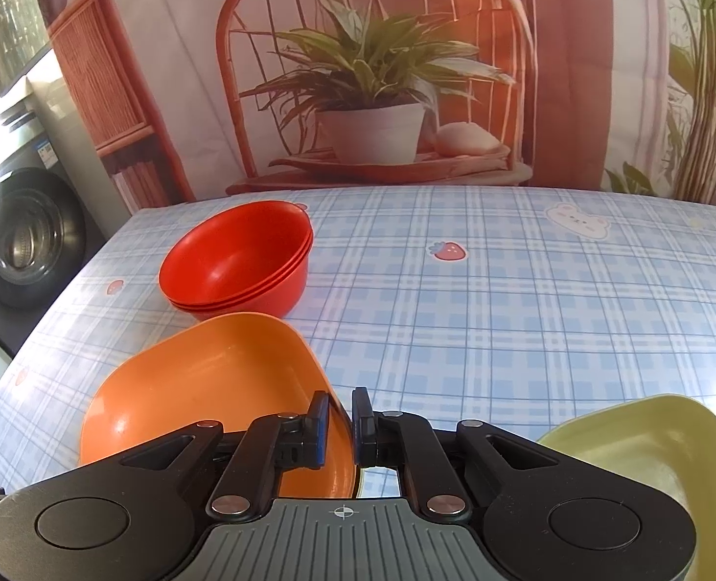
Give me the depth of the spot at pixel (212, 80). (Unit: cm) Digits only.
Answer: 42.9
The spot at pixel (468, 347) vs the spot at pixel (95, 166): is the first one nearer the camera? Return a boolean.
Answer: True
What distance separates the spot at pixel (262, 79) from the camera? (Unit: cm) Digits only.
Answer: 42.2
